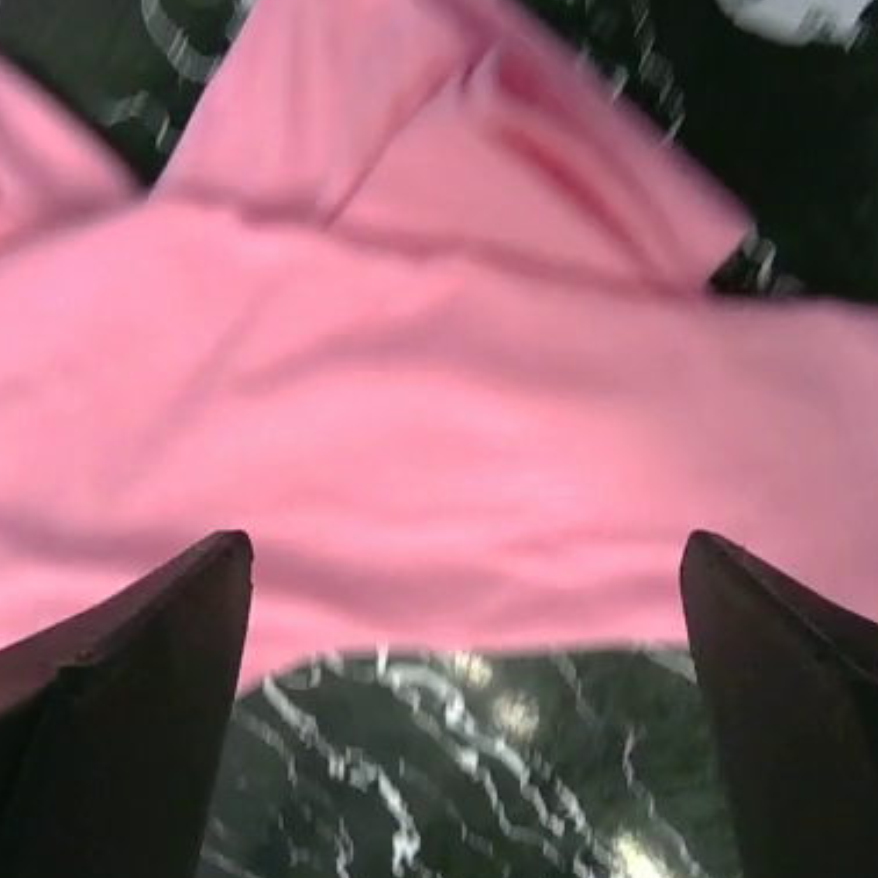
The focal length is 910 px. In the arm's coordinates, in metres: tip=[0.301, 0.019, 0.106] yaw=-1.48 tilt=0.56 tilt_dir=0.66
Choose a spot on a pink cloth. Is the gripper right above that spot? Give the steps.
Pink cloth: pixel (400, 333)
Where the gripper would land: (580, 381)
Gap right in the image ≈ -0.044 m
Gap up in the image ≈ 0.011 m
Image right, in the arm's axes = (cos(yaw), sin(yaw)) = (cos(-1.48), sin(-1.48)) = (0.091, -0.996)
Image up, in the arm's axes = (-sin(yaw), cos(yaw)) = (0.996, 0.091)
Move = gap right * image right + gap up * image up = -0.044 * (0.091, -0.996) + 0.011 * (0.996, 0.091) = (0.007, 0.045) m
New position = tip + move = (0.301, 0.019) + (0.007, 0.045) = (0.308, 0.064) m
Distance to move = sqrt(0.007^2 + 0.045^2) = 0.046 m
Lined up (within 0.02 m)? 0.046 >= 0.02, so no
